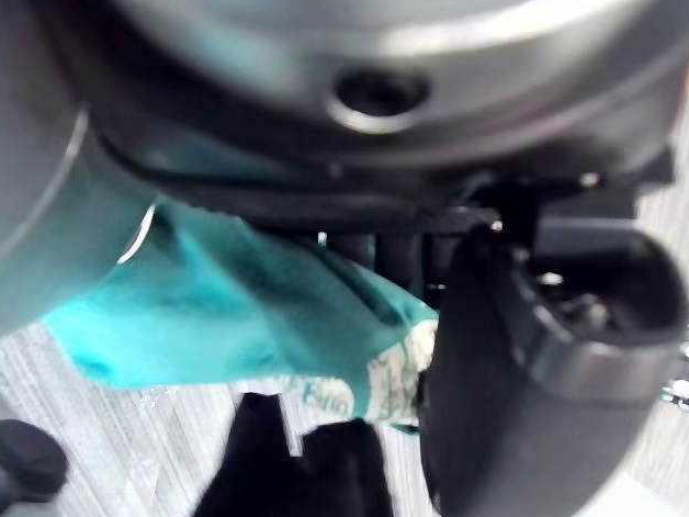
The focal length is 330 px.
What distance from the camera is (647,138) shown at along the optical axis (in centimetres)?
4.5

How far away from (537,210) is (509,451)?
0.037 m

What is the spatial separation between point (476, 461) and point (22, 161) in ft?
0.299

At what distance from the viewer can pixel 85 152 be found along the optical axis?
0.062 metres

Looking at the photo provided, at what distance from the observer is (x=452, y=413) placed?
0.060 metres

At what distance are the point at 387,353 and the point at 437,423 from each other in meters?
0.024

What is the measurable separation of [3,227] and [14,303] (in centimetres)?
2.3

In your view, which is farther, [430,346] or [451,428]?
[430,346]

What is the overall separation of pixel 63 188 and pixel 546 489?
0.324ft

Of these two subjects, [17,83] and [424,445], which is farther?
[424,445]

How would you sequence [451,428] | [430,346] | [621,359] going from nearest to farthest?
[621,359] → [451,428] → [430,346]

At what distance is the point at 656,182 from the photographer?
50mm

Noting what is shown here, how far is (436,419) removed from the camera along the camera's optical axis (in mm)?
66

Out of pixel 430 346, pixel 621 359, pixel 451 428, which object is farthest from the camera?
pixel 430 346

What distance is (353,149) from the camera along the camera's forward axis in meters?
0.048

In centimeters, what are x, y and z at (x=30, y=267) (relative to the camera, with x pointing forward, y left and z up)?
(6.9, 6.4, -0.2)

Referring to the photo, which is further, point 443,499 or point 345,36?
point 443,499

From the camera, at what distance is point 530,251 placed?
50 mm

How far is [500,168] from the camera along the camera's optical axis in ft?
0.159

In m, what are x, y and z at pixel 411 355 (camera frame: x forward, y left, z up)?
(0.088, -0.019, -0.027)

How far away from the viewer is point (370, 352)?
86 millimetres

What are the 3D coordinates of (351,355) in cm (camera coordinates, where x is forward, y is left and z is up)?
(8.5, -0.2, -2.6)
